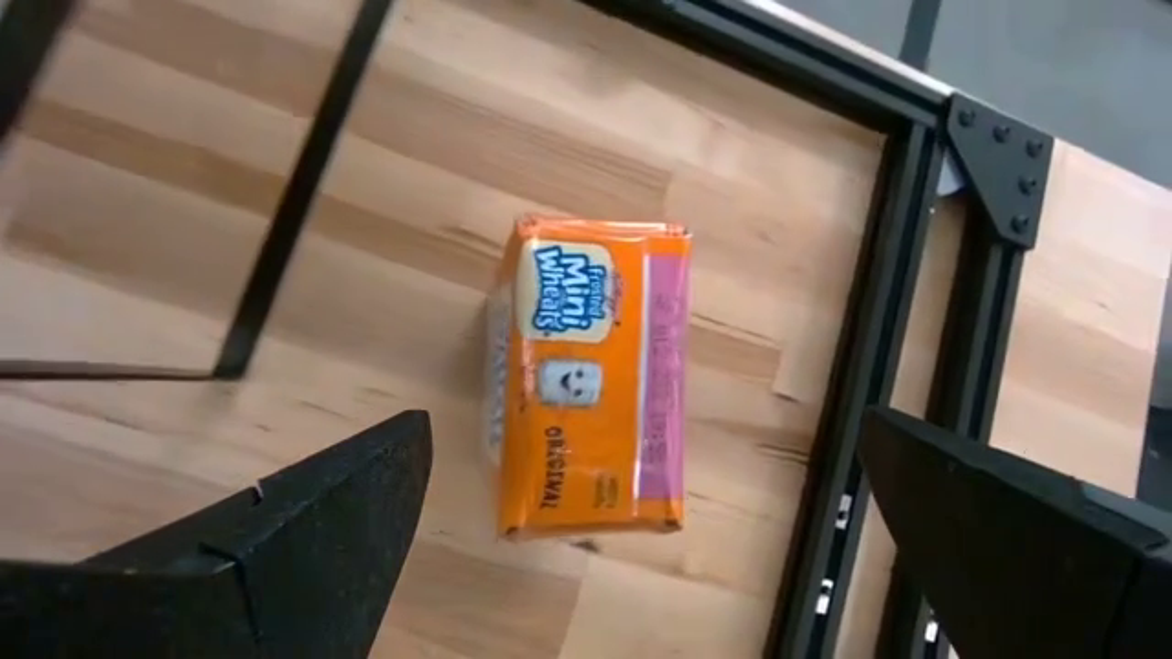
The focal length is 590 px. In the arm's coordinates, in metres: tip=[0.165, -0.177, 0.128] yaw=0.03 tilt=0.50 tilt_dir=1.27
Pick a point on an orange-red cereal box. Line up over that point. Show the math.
Orange-red cereal box: pixel (588, 308)
Going straight down, the gripper lands at: (626, 424)
Error right in the picture ~ -0.008 m
Error up in the picture ~ 0.025 m
Picture right, in the arm's axes = (cos(yaw), sin(yaw)) = (cos(0.03), sin(0.03)) = (1.000, 0.030)
Picture up, in the arm's axes = (-sin(yaw), cos(yaw)) = (-0.030, 1.000)
Move = error right * picture right + error up * picture up = -0.008 * (1.000, 0.030) + 0.025 * (-0.030, 1.000) = (-0.009, 0.025) m
Target = tip + move = (0.165, -0.177) + (-0.009, 0.025) = (0.156, -0.152) m
Distance to move = sqrt((-0.009)**2 + 0.025**2) = 0.027 m
Lined up to begin with (within 0.02 m)? 0.027 >= 0.02, so no
